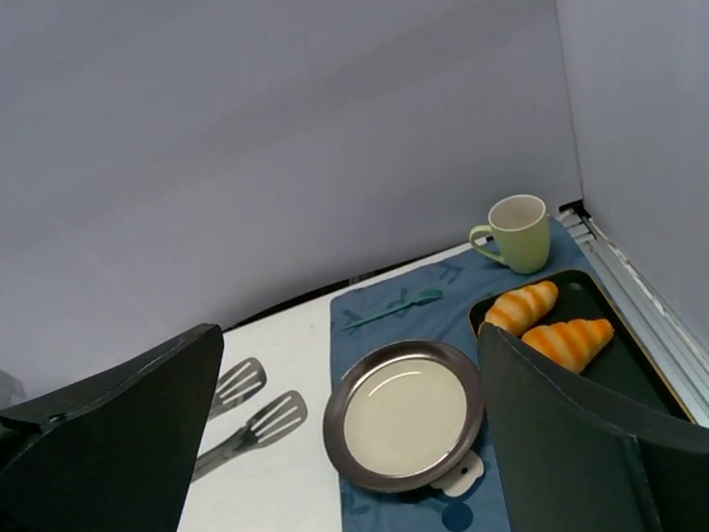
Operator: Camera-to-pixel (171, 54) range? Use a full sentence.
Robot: The depth at pixel (171, 54) is 66.9cm.
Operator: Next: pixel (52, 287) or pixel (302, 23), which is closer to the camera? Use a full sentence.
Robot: In this photo, of pixel (52, 287) and pixel (302, 23), the one closer to the camera is pixel (302, 23).
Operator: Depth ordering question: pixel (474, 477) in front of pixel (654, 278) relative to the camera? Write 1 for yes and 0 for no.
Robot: 1
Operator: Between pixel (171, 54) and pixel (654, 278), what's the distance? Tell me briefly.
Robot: Straight-line distance, pixel (171, 54) to pixel (654, 278): 72.0cm.
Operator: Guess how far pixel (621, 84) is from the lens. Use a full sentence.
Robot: The range from the camera to pixel (621, 84) is 55.6cm.
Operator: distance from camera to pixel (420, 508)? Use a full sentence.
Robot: The camera's distance to pixel (420, 508) comes out to 56.4cm.
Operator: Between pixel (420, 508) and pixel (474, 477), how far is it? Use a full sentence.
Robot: Taking depth into account, pixel (474, 477) and pixel (420, 508) are 7.1cm apart.
